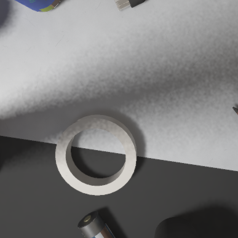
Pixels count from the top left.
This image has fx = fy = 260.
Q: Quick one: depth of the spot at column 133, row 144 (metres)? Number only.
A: 0.317
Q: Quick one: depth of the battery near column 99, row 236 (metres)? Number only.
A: 0.336
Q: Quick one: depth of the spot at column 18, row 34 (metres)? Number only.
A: 0.327
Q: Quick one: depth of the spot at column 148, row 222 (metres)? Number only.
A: 0.360
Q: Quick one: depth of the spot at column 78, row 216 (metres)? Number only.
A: 0.368
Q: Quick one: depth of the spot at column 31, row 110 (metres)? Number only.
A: 0.343
